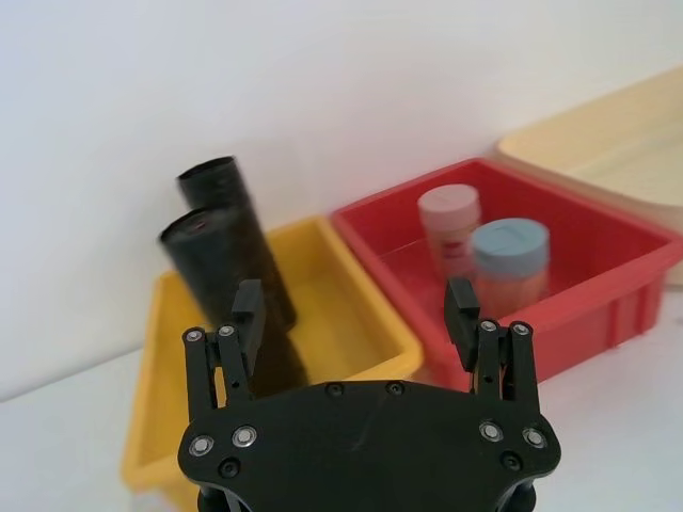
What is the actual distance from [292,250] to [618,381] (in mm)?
293

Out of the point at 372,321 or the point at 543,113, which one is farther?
the point at 543,113

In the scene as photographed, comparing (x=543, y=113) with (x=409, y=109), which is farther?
(x=543, y=113)

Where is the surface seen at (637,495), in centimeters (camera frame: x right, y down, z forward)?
(16.2, 13.0, 22.7)

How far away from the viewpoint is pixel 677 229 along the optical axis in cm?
29.2

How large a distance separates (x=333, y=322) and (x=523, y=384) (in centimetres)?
26.7

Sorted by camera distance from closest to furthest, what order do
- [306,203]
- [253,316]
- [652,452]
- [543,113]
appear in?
[253,316]
[652,452]
[306,203]
[543,113]

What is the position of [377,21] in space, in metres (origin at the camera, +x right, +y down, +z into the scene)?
(0.034, -0.215, 0.381)

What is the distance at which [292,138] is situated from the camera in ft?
1.287

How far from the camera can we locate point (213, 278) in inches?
9.35

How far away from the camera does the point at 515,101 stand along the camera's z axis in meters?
0.466

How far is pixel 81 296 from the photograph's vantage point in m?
0.387

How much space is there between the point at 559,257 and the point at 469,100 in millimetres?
192

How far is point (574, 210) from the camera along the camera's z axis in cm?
33.7

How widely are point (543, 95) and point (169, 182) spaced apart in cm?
41.6

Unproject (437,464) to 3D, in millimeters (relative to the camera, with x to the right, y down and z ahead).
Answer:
(21, 46, 92)

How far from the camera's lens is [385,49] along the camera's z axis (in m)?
0.393

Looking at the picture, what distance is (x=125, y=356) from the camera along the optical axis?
0.431 m

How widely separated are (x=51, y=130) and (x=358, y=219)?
0.897ft

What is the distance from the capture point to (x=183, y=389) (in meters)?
0.330

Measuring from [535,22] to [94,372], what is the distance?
57.9 cm

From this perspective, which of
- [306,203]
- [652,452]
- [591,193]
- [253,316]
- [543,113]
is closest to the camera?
[253,316]

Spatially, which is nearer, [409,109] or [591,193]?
[591,193]
